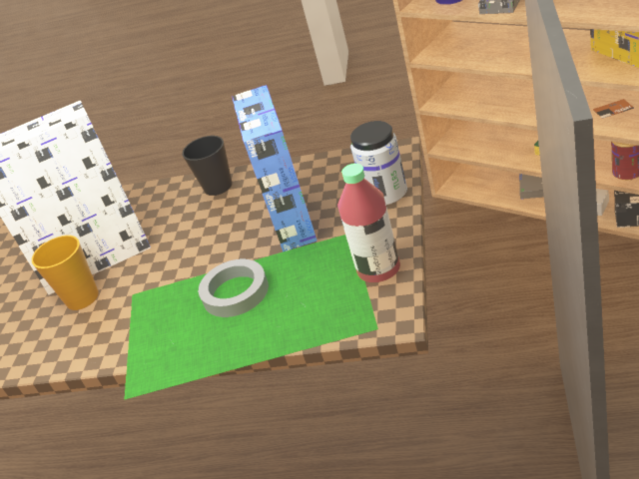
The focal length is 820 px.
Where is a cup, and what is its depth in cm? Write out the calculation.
Location: (68, 272)
Endpoints: (50, 241), (83, 308)
Span in the image = √((83 − 50)² + (308 − 241)²) = 75 px
Physical span ≈ 12.4 cm
Distance from the camera = focal length × physical span / span in the image = 820 × 12.4 / 75 = 135.6 cm
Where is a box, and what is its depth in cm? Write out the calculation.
Location: (274, 168)
Endpoints: (247, 91), (299, 245)
Span in the image = √((299 − 247)² + (245 − 91)²) = 163 px
Physical span ≈ 26.5 cm
Distance from the camera = focal length × physical span / span in the image = 820 × 26.5 / 163 = 133.3 cm
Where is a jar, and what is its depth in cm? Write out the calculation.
Location: (379, 159)
Endpoints: (368, 122), (389, 204)
Span in the image = √((389 − 368)² + (204 − 122)²) = 85 px
Physical span ≈ 14.1 cm
Distance from the camera = focal length × physical span / span in the image = 820 × 14.1 / 85 = 136.0 cm
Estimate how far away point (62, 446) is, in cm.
208.9
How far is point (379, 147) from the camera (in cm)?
131.6
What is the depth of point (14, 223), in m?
1.335
